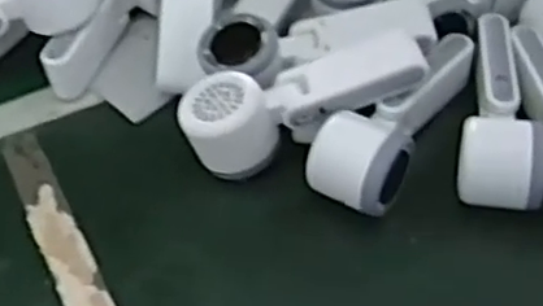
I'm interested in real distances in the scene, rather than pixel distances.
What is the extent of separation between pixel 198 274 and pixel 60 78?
0.661 ft

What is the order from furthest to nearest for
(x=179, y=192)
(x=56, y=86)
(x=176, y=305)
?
(x=56, y=86), (x=179, y=192), (x=176, y=305)

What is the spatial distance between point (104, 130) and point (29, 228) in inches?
3.68

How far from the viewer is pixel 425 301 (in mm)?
538

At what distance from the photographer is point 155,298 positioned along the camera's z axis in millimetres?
535

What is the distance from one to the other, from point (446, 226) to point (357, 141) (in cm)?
8.9

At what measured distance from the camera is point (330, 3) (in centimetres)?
63.8

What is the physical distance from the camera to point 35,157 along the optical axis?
0.61m

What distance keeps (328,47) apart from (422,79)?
73 millimetres

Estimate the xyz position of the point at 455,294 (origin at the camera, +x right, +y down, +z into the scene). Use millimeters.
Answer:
(118, 91, 533)

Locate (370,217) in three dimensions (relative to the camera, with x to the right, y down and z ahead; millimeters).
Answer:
(68, 44, 570)

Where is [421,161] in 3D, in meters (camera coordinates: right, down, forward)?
(0.106, 0.006, 0.588)

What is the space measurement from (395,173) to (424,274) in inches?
2.71

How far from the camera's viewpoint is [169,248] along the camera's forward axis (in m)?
0.56

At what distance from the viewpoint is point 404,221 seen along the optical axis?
1.865 feet

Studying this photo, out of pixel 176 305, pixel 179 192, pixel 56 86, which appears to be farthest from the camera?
pixel 56 86

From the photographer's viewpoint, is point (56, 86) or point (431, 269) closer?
point (431, 269)

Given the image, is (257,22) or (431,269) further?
(257,22)

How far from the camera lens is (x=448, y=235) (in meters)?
0.56

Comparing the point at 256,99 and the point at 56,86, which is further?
the point at 56,86

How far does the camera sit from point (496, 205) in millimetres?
532

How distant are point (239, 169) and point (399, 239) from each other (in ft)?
0.39

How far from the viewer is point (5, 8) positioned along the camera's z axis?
62.5 cm
